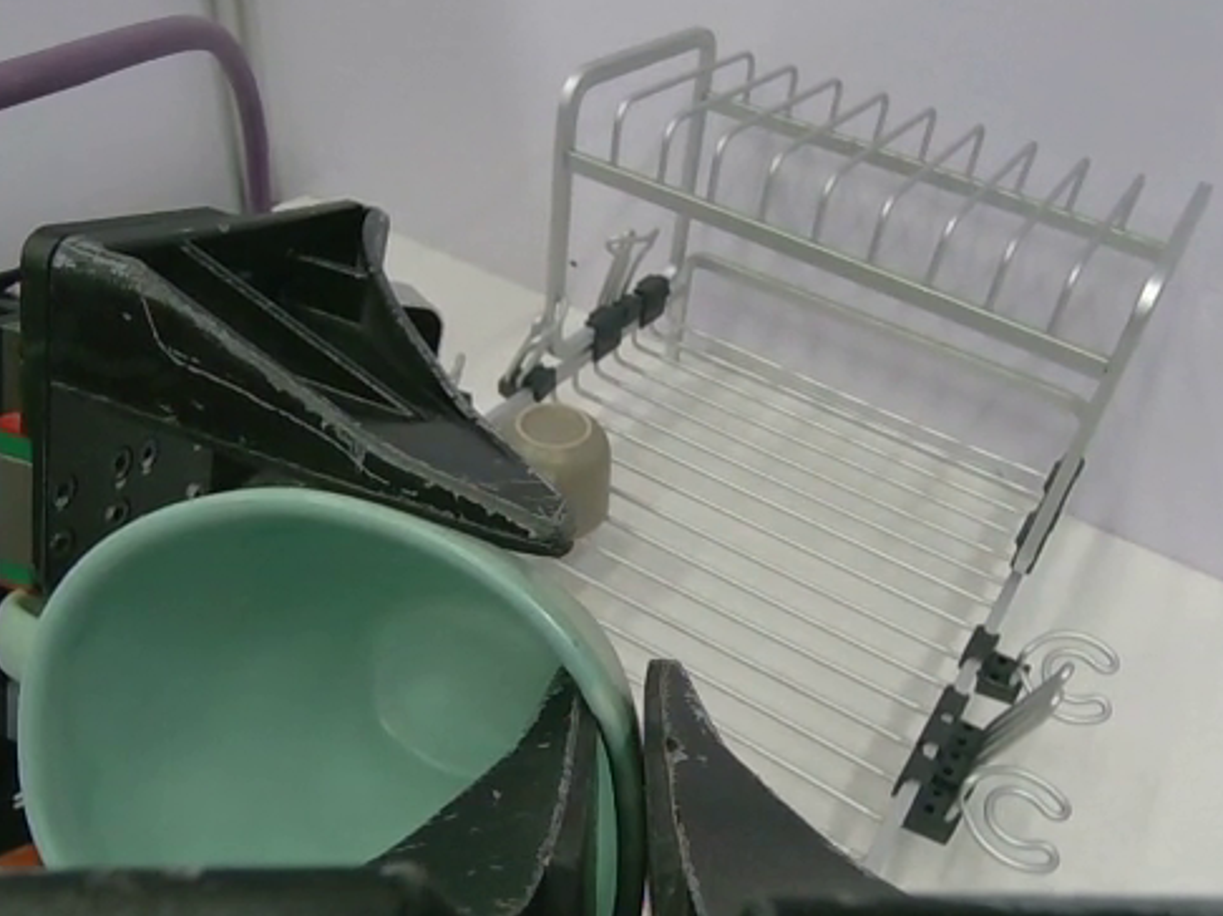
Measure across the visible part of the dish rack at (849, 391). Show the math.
Real span ≈ 32.3 cm
Edge pixels: (501, 383), (1062, 507)
Span in pixels = √((1062 − 501)² + (507 − 383)²) = 575 px
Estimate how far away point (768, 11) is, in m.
0.594
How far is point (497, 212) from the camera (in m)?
0.791
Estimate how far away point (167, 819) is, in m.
0.162
